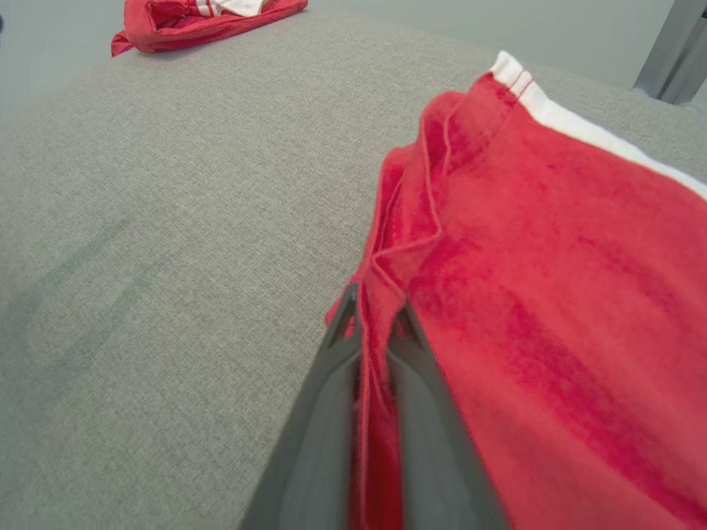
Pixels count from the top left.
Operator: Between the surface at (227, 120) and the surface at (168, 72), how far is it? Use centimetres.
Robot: 13 cm
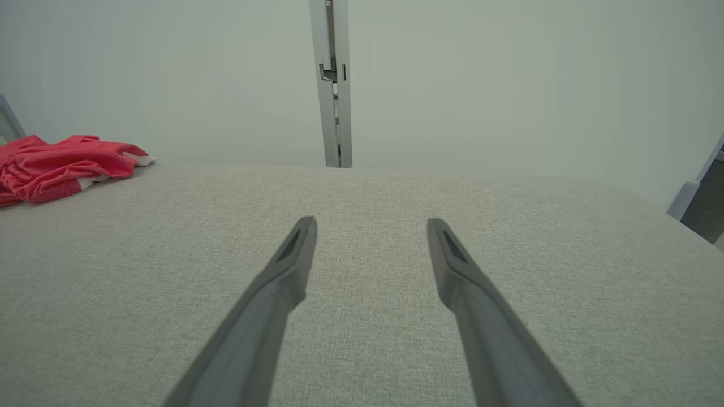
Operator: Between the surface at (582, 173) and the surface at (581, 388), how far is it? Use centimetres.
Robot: 75 cm
